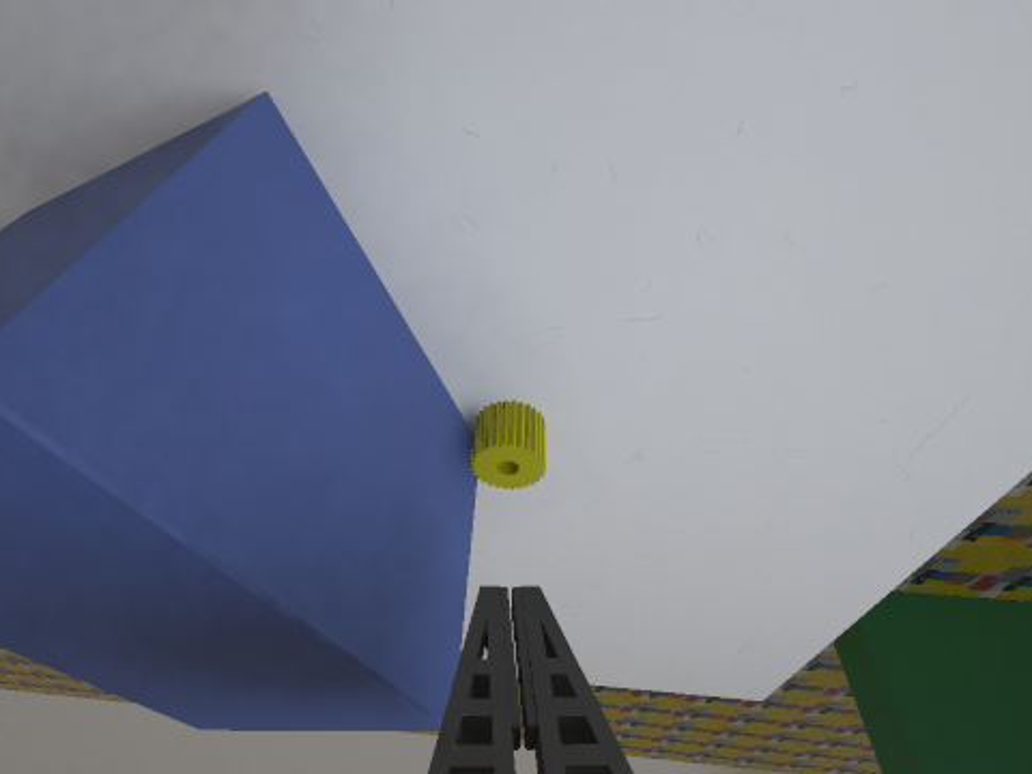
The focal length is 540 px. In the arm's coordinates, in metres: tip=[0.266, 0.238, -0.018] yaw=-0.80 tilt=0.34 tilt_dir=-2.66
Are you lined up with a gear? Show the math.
Gear: at (512, 441)
Spot straight below the gripper: (518, 362)
Error right in the picture ≈ 0.000 m
Error up in the picture ≈ -0.018 m
Picture right, in the arm's axes = (cos(yaw), sin(yaw)) = (cos(-0.80), sin(-0.80)) = (0.697, -0.717)
Picture up, in the arm's axes = (-sin(yaw), cos(yaw)) = (0.717, 0.697)
Move = error right × picture right + error up × picture up = 0.000 × (0.697, -0.717) + (-0.018) × (0.717, 0.697) = (-0.013, -0.013) m
Goal = tip + move = (0.266, 0.238) + (-0.013, -0.013) = (0.253, 0.225) m
Length of the move = √((-0.013)² + (-0.013)²) = 0.018 m
Lined up (within 0.02 m)? 0.018 < 0.02, so yes
